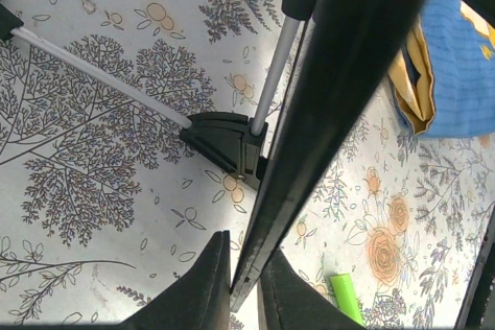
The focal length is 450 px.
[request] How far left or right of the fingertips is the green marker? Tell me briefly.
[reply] About 5.8cm to the right, I think.
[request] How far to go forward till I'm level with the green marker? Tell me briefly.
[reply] The green marker is 4.9cm ahead.
